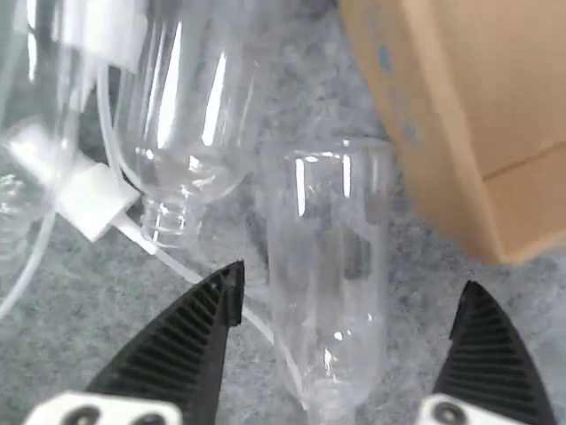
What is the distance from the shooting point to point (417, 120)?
12.0cm

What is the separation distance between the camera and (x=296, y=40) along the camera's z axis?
149mm

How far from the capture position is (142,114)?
0.15 m

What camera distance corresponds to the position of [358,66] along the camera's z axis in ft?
0.50

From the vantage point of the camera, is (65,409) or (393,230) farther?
(393,230)

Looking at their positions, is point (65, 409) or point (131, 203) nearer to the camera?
point (65, 409)

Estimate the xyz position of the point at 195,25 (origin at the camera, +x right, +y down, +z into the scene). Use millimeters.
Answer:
(-31, -67, 145)

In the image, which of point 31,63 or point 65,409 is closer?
point 65,409

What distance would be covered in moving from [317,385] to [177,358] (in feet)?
0.36

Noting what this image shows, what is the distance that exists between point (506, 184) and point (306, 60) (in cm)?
8.8

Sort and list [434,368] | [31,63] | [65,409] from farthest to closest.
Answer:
[434,368] > [31,63] > [65,409]

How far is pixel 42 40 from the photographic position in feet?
0.47

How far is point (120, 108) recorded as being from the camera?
149mm

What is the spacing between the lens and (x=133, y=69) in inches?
5.74

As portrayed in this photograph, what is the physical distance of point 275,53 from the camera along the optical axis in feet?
0.49

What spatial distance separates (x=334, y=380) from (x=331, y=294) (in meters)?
0.04

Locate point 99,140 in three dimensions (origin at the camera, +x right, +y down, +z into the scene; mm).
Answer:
(-68, -26, 150)

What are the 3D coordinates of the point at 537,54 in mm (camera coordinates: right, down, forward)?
(99, -61, 154)

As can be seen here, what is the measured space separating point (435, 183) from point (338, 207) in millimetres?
44

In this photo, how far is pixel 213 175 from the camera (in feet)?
0.52

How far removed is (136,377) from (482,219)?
0.314 feet

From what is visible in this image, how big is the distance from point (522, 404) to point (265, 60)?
0.13 m

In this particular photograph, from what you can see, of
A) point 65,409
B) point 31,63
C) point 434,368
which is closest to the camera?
point 65,409
